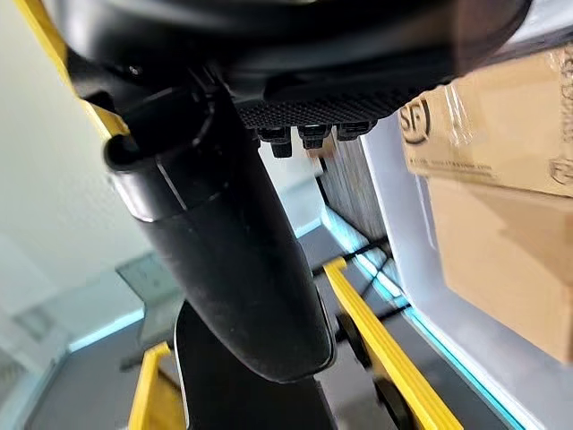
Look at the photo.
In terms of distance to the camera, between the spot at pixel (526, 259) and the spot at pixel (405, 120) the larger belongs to the spot at pixel (405, 120).
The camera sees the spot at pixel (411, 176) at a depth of 51.8 cm.
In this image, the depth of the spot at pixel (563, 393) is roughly 37.4 cm.
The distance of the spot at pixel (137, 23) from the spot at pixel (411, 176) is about 54.8 cm.
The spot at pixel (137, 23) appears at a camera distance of 4.2 cm.
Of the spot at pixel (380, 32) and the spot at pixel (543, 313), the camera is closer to the spot at pixel (380, 32).
